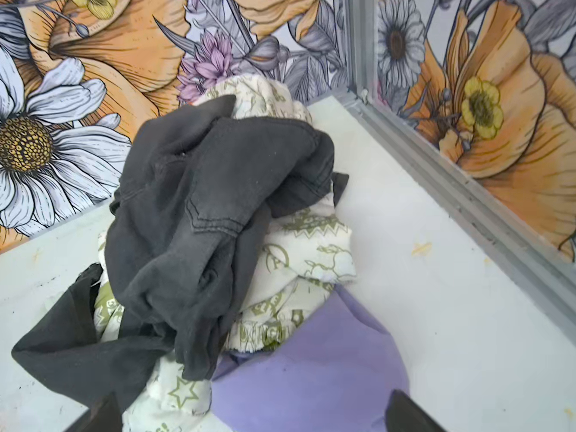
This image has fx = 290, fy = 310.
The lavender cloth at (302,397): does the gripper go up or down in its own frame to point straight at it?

Down.

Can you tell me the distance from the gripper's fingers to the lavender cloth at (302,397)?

5 in.

